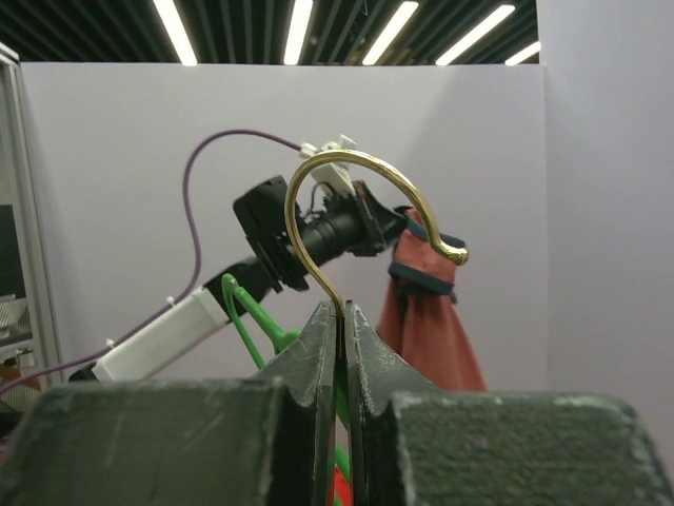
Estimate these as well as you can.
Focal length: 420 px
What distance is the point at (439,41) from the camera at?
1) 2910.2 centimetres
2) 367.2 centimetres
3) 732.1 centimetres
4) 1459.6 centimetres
2
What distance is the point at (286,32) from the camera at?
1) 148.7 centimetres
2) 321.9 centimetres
2
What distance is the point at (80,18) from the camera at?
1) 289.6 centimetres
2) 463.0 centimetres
1
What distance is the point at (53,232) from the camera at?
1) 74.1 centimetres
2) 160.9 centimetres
1
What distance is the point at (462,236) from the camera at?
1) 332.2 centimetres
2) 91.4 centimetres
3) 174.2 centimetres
2
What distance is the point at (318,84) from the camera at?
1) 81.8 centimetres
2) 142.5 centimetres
1
